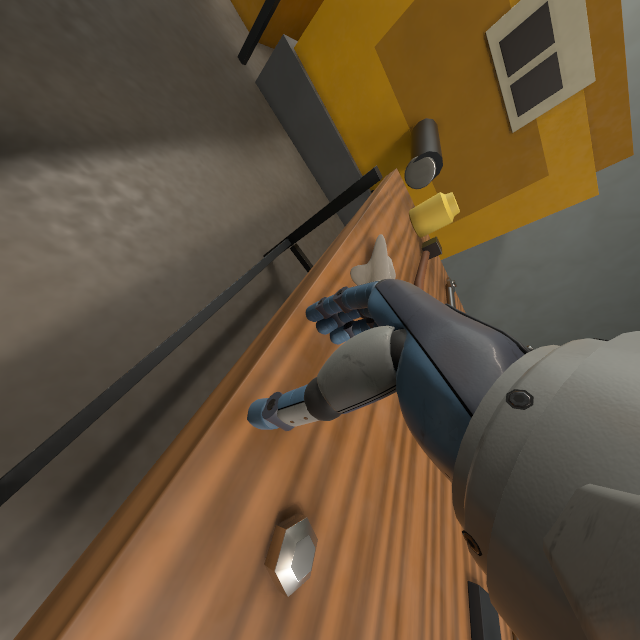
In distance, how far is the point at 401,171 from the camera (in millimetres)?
1810

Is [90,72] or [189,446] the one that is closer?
[189,446]

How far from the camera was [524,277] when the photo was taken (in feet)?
11.486

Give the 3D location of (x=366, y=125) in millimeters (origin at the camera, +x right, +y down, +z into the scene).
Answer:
(352, -1471, 1708)

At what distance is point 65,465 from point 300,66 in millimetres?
2448

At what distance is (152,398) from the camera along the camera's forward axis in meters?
0.754

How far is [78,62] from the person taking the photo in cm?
87.2

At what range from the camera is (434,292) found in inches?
30.48

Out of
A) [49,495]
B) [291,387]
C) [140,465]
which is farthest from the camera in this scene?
[140,465]

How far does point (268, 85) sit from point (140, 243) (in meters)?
1.759

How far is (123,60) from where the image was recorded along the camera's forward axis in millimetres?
1008

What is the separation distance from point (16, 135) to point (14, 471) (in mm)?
958

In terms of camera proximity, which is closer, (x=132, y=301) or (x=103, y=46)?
(x=132, y=301)

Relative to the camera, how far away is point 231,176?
1292 mm

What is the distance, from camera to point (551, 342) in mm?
3992

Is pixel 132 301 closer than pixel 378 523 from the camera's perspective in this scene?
No

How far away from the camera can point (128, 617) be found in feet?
0.351

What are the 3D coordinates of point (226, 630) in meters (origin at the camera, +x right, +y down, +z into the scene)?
(-0.055, 0.181, 0.132)

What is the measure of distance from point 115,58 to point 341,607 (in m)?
1.834

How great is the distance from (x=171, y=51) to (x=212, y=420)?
1.997 m

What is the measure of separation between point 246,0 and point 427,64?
1.589m

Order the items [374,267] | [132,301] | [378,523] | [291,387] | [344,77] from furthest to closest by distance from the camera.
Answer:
[344,77], [132,301], [374,267], [378,523], [291,387]

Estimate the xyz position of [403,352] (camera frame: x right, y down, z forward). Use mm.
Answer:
(27, 10, 73)
